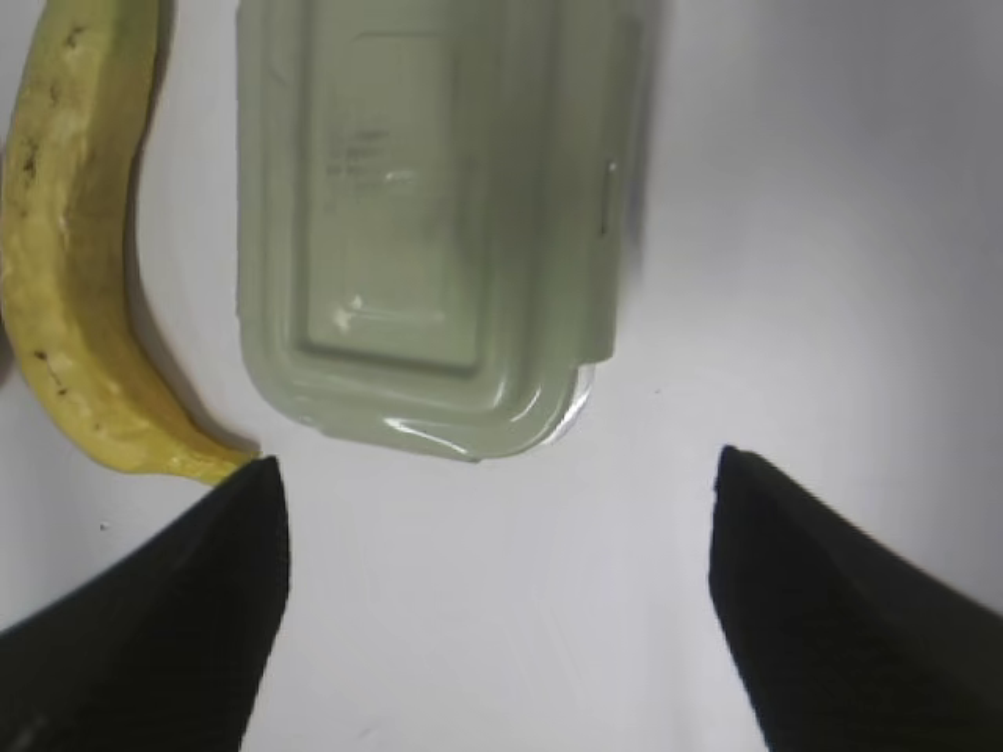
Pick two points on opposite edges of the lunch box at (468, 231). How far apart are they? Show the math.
Real size ≈ 11.7 cm
Edges: (238, 231), (641, 231)
Size in the image = 641 - 238 = 403 px
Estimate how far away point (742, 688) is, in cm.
24.9
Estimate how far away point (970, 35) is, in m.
0.200
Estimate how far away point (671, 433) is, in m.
0.243
